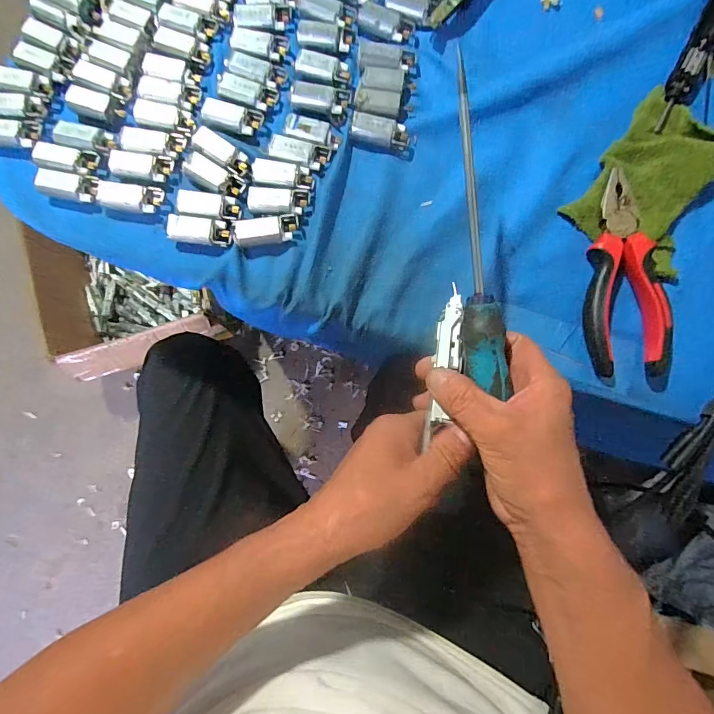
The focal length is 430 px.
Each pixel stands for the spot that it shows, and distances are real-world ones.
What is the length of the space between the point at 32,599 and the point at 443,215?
115.7 cm

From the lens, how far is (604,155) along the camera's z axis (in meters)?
0.344

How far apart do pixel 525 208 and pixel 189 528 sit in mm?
415

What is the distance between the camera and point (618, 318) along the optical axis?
1.079 ft

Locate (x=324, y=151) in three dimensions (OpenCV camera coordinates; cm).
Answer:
(-2.5, -16.2, 33.5)

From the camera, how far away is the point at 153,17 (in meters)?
0.345

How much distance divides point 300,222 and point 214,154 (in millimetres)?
83

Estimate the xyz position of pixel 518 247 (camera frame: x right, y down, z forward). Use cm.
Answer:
(12.7, -8.6, 33.4)

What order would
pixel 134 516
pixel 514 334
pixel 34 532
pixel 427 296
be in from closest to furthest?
pixel 514 334
pixel 427 296
pixel 134 516
pixel 34 532

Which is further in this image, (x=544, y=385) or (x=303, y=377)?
(x=303, y=377)

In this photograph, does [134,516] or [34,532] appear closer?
[134,516]

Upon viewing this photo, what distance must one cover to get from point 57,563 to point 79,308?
1.856ft

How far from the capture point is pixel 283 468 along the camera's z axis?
476 millimetres

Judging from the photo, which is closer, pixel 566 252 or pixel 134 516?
pixel 566 252

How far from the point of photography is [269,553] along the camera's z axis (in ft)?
0.785

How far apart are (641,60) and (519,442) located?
35.5 centimetres

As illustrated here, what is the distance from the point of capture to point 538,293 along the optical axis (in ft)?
1.081

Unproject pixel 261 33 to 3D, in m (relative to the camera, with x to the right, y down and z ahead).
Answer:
(-0.078, -0.263, 0.345)

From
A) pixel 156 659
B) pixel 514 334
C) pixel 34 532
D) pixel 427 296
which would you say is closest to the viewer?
pixel 156 659

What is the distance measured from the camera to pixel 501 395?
26.6 centimetres

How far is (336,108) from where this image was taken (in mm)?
341

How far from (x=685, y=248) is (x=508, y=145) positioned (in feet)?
0.535

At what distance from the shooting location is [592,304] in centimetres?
31.7
